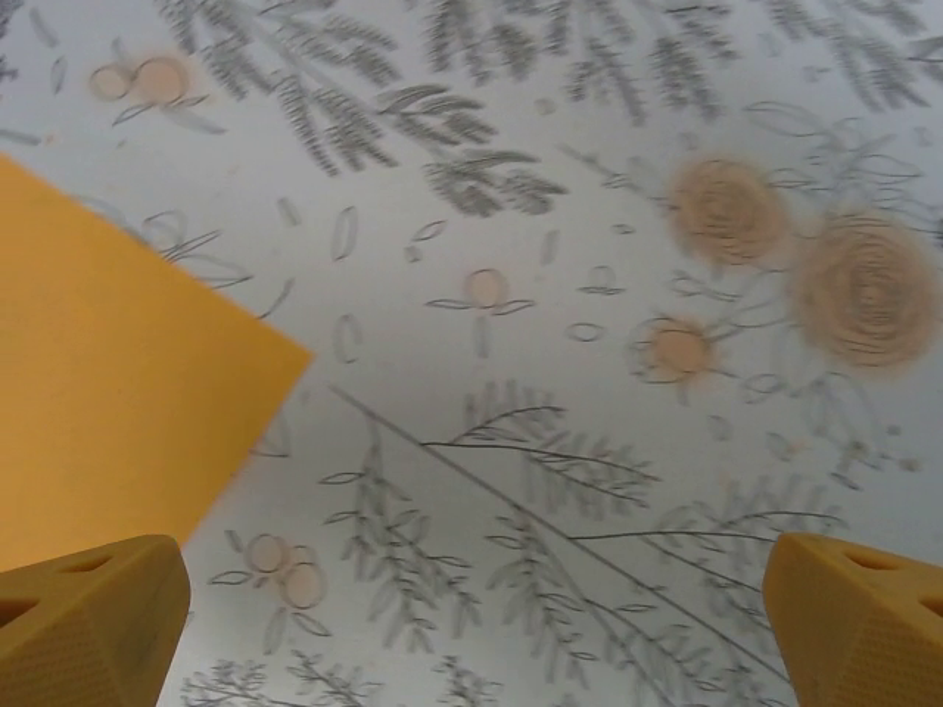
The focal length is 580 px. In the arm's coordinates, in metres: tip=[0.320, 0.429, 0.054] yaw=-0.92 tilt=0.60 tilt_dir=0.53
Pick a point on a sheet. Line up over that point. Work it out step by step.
Sheet: at (103, 383)
Where the gripper would land: (462, 528)
Gap right in the picture ≈ -0.078 m
Gap up in the picture ≈ 0.032 m
Picture right, in the arm's axes = (cos(yaw), sin(yaw)) = (cos(-0.92), sin(-0.92)) = (0.606, -0.796)
Picture up, in the arm's axes = (-sin(yaw), cos(yaw)) = (0.796, 0.606)
Move = gap right × picture right + gap up × picture up = -0.078 × (0.606, -0.796) + 0.032 × (0.796, 0.606) = (-0.022, 0.081) m
Target = tip + move = (0.320, 0.429) + (-0.022, 0.081) = (0.298, 0.510) m
Length of the move = √((-0.022)² + 0.081²) = 0.084 m
Lined up already (within 0.02 m)? 0.084 ≥ 0.02, so no
